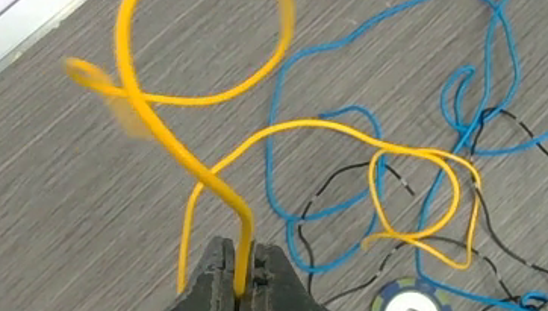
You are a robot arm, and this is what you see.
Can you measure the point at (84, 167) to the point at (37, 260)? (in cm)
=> Just about 5.2 cm.
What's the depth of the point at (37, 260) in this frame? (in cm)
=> Roughly 32.5 cm from the viewpoint.
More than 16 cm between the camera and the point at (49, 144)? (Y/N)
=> Y
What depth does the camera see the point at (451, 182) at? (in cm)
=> Estimated at 33.0 cm.
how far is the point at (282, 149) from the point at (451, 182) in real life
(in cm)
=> 8.7 cm or so.
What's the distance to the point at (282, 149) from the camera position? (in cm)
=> 33.5 cm.
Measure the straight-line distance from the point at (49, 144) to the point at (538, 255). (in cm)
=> Close to 25.3 cm.
